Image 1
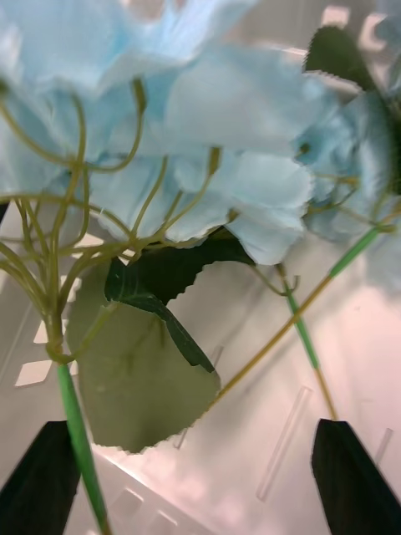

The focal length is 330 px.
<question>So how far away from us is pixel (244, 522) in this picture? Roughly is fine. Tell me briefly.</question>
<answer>The depth is 206 mm.</answer>
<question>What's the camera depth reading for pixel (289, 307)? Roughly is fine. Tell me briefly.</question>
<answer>Its depth is about 216 mm.</answer>
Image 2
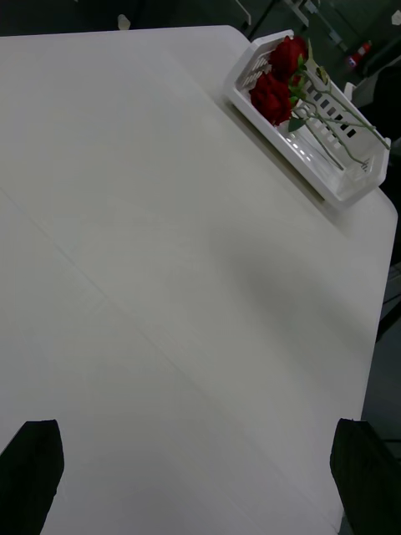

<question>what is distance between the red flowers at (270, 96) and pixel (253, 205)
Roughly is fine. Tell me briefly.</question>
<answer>Just about 258 mm.</answer>
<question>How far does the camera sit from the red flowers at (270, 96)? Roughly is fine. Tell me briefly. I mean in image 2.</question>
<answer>Somewhere near 653 mm.</answer>
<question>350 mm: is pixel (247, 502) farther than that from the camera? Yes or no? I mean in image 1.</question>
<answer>no</answer>
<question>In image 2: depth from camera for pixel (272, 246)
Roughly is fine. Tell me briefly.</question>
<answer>About 540 mm from the camera.</answer>
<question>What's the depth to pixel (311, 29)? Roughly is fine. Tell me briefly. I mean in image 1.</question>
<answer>It's 220 mm away.</answer>
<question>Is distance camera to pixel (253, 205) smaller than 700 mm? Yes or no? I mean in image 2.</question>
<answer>yes</answer>
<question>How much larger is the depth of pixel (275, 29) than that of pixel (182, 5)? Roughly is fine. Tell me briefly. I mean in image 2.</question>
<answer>763 mm, approximately.</answer>
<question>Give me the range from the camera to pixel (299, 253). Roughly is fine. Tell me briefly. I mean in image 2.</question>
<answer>That's 572 mm.</answer>
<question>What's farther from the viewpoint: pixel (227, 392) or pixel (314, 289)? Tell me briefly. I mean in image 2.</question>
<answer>The more distant is pixel (314, 289).</answer>
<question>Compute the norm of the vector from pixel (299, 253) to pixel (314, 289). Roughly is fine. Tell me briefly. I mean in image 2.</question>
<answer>They're about 68 mm apart.</answer>
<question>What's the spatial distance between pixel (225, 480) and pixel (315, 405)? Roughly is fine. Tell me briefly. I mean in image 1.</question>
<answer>It comes to 77 mm.</answer>
